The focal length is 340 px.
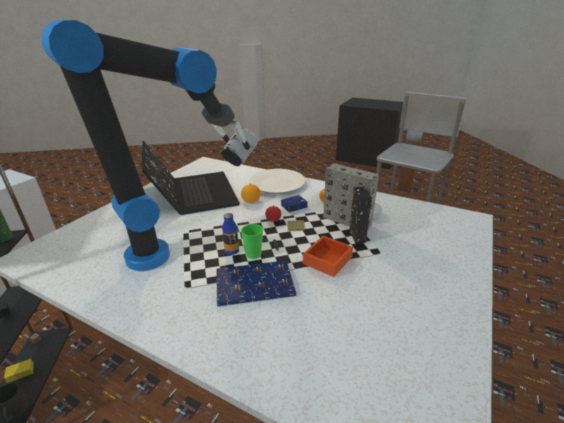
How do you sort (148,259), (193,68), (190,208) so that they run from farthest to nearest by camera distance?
1. (190,208)
2. (148,259)
3. (193,68)

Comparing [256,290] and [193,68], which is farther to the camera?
[256,290]

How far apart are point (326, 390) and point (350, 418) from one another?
7.0cm

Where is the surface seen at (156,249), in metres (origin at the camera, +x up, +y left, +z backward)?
(-0.117, 0.389, -1.066)

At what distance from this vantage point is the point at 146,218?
98.1cm

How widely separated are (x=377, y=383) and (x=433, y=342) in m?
0.186

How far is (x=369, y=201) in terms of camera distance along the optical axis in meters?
1.075

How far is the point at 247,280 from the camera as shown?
982mm

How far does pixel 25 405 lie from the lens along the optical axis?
1361 millimetres

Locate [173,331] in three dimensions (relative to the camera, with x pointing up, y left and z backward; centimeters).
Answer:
(-29.3, 26.4, -84.1)

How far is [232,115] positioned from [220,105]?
4.5cm

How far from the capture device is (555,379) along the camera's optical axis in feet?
4.787

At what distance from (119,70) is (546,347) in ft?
6.671

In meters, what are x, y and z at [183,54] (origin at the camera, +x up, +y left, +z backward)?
(0.384, 0.241, -0.844)

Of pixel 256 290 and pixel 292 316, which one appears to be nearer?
pixel 292 316

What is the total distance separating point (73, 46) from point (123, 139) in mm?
230

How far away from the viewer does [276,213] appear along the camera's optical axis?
1247 mm

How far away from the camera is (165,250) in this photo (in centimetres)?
107.4

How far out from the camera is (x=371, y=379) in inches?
28.53

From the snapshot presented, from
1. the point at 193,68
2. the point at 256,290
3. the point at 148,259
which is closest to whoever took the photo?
the point at 193,68

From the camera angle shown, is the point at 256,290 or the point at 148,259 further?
the point at 148,259

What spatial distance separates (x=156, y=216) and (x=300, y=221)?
507 millimetres

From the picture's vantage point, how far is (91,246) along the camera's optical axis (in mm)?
1159
